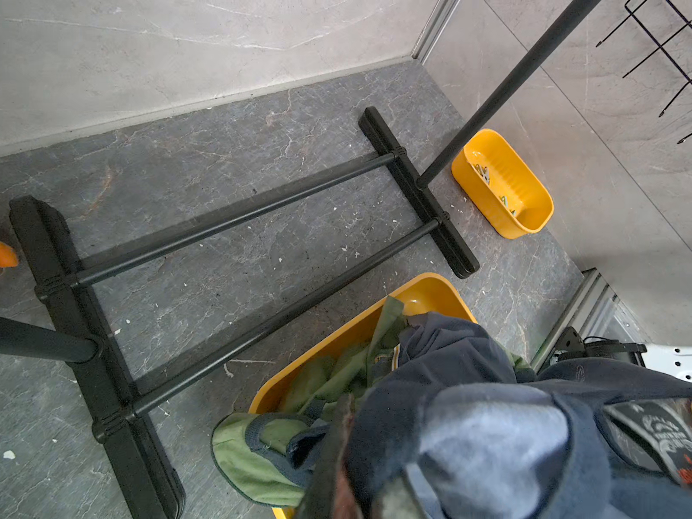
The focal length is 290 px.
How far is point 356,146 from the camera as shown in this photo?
603 mm

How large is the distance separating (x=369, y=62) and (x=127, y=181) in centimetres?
58.7

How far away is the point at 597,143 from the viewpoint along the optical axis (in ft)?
2.02

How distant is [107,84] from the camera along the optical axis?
1.407ft

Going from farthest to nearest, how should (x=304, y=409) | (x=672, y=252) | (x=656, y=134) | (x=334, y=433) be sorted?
(x=672, y=252) > (x=656, y=134) > (x=304, y=409) > (x=334, y=433)

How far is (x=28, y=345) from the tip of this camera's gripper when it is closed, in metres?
0.30

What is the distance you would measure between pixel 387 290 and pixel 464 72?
0.64m

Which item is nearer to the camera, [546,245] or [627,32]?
[627,32]

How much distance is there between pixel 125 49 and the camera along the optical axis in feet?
1.33

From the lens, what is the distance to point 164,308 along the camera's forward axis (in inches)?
15.79

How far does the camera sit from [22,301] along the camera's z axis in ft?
1.18

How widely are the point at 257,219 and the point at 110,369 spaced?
0.829 feet

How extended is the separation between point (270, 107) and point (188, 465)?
545 mm

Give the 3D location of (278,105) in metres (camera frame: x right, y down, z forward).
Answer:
(-0.131, -0.286, 0.573)

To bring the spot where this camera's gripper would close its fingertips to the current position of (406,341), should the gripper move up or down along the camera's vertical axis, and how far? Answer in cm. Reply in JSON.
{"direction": "down", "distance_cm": 3.8}

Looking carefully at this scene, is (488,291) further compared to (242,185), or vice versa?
(488,291)

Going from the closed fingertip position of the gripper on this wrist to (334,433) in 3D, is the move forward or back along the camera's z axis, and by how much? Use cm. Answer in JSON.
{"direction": "back", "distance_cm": 1.8}

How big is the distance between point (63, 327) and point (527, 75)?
618 millimetres

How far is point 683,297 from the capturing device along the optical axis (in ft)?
2.03

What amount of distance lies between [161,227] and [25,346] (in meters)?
0.21

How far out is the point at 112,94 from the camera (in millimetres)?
442

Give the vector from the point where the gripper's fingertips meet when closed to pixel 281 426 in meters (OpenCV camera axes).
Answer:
(-0.065, 0.100, 0.186)

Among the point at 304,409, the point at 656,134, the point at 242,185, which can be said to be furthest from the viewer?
the point at 656,134

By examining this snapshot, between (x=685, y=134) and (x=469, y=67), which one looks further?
(x=469, y=67)

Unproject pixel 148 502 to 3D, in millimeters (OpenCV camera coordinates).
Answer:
(-196, 226, 310)

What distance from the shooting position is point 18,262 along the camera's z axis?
1.204ft

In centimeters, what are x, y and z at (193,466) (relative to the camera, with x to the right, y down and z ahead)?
(-17.6, 22.5, 35.8)
